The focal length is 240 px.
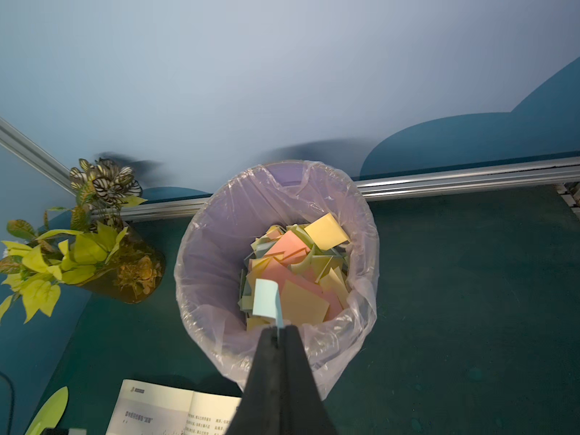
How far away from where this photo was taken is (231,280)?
412 mm

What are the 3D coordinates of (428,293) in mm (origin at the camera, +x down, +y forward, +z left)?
(133, 485, -258)

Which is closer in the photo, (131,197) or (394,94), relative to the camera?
(394,94)

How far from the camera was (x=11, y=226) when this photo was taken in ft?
1.451

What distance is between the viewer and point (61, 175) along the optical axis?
1.973 feet

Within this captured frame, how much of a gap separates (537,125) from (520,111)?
0.052 metres

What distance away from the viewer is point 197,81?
401 mm

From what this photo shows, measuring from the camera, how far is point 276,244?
1.354ft

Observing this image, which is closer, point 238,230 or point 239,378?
point 239,378

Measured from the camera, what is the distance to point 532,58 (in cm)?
36.4

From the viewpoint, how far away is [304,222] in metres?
0.436

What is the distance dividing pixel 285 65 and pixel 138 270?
0.539 meters

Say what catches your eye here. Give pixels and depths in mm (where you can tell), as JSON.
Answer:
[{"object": "purple bin", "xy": [210, 264], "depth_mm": 362}, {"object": "light blue sticky note", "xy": [266, 301]}]

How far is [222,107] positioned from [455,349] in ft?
1.838

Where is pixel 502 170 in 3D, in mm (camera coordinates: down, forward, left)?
(-84, 490, -399)

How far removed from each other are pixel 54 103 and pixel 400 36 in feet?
2.080

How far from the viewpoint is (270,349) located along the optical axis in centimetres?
8.4

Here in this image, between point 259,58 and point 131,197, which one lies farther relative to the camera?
point 131,197
